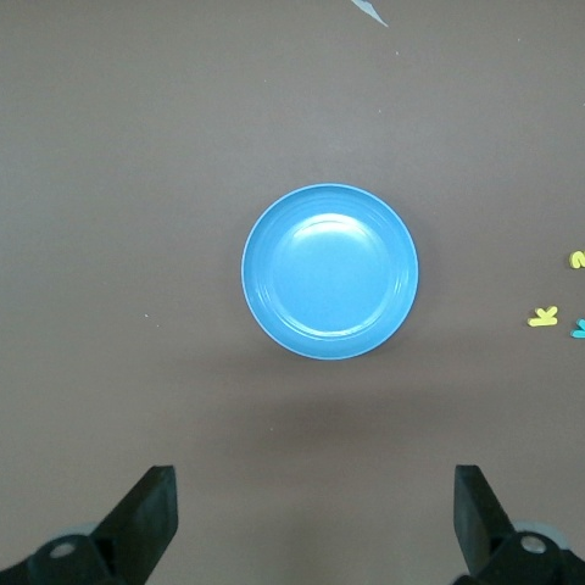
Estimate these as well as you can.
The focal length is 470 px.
1. Suppose you drive the end effector forward by 0.7 m. Would you still come up short of the blue plate at <330, 262>? Yes or no?
no
2. To aim straight at the blue plate at <330, 262>, how far up or down in the gripper's frame should the gripper travel (m)? Leave out the unit. Positive means down.
-0.069
